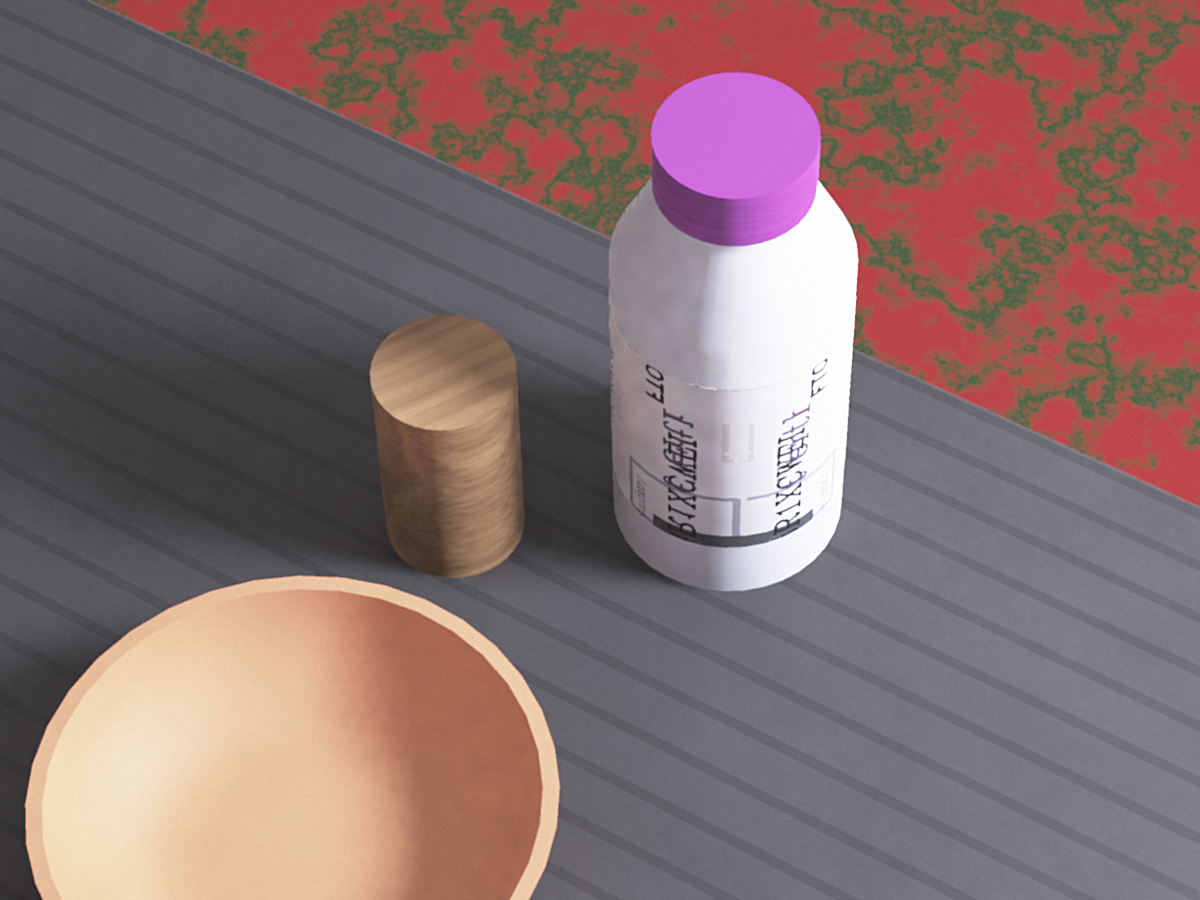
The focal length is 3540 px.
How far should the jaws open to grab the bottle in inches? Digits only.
1.8
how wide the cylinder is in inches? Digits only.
1.1
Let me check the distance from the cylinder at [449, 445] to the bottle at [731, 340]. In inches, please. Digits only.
2.5
